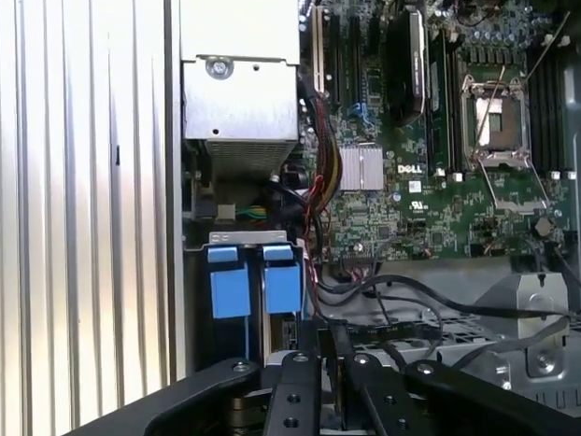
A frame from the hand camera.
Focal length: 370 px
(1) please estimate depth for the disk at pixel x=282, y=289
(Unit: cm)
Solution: 21.0
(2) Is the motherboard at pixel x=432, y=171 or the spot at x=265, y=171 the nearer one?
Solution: spot at x=265, y=171
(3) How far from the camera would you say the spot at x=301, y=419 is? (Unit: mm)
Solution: 79
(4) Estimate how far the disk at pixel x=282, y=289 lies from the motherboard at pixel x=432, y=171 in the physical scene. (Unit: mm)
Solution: 235
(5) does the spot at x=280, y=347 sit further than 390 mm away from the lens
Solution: no
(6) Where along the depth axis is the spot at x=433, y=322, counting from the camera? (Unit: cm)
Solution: 36.0
